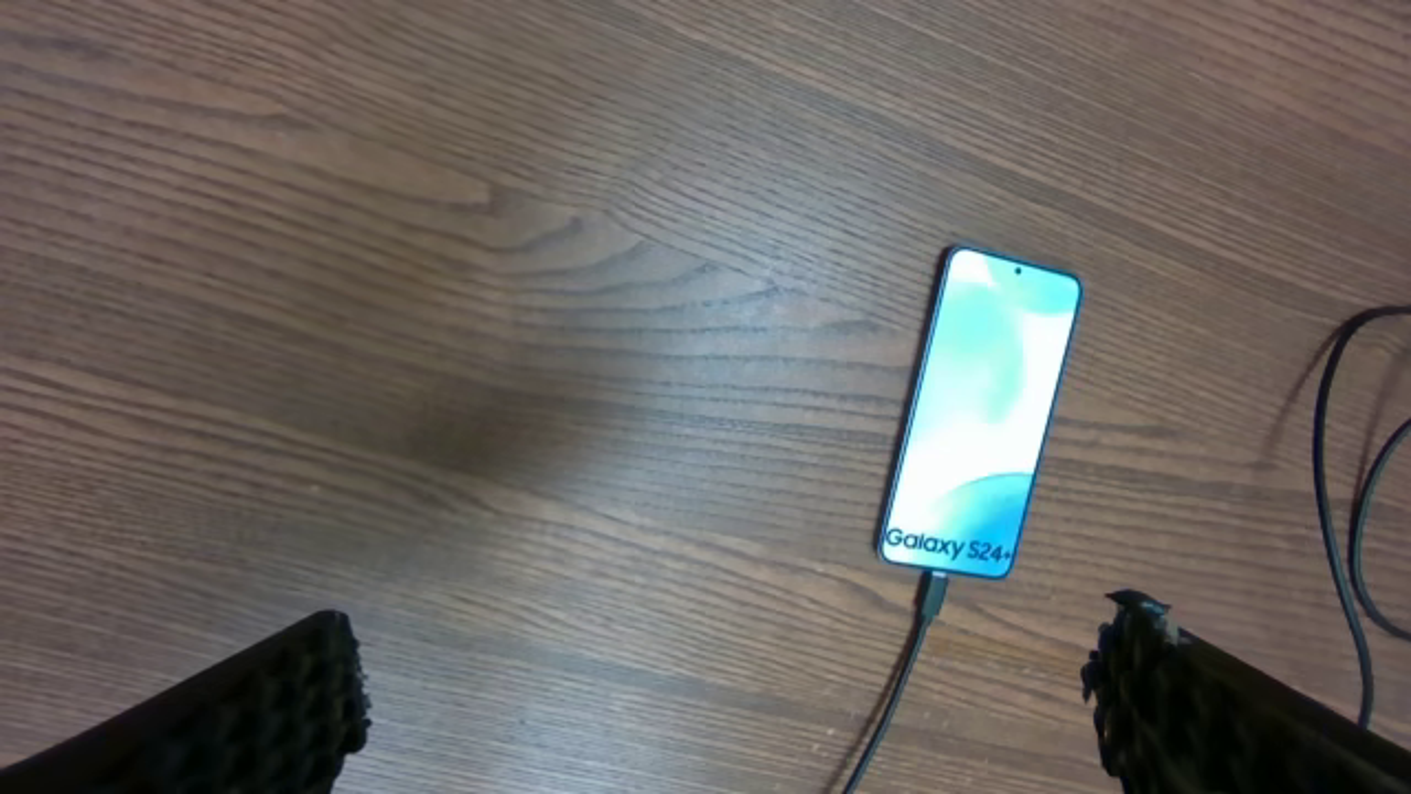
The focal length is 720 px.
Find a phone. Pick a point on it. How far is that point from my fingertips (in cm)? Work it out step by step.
Where the fingertips would meet: at (699, 652), depth ≈ 9.5 cm
Phone: at (1006, 298), depth ≈ 34.1 cm
Ahead = object depth - fingertip depth = 34.1 - 9.5 = 24.6 cm
Right of the fingertips ≈ 14.4 cm
Down from the fingertips ≈ -8.1 cm
Straight-line distance = √(ahead² + right² + down²) = √(24.6² + 14.4² + (-8.1)²) = 29.6 cm
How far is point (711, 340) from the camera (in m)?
0.33
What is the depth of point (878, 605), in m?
0.36
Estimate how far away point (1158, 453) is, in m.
0.38
